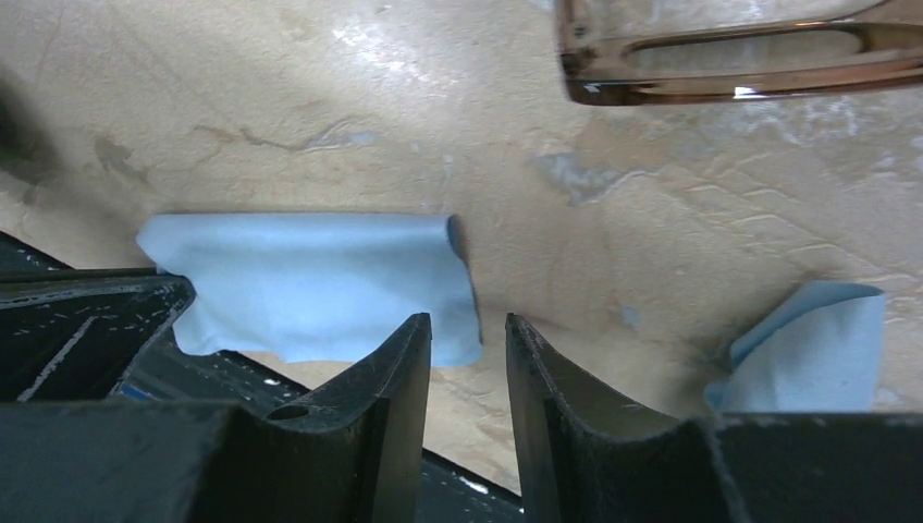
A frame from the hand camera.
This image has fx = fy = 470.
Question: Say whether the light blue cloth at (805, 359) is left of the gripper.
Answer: no

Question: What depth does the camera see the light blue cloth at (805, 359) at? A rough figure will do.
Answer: 4 in

